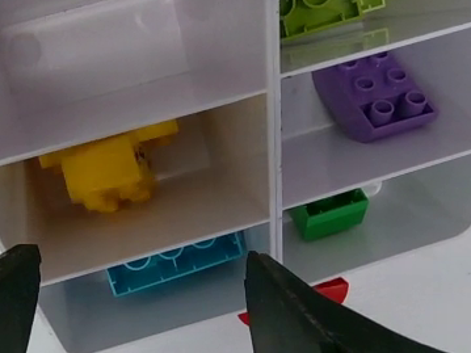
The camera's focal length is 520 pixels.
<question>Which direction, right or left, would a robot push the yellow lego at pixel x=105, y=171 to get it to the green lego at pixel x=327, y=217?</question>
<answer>right</answer>
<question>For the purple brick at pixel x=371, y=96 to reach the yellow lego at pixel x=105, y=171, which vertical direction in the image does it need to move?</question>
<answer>down</answer>
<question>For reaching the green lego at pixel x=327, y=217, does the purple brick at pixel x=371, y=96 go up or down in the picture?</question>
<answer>down</answer>
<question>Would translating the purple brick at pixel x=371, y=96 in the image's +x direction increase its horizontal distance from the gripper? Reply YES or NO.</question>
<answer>YES</answer>
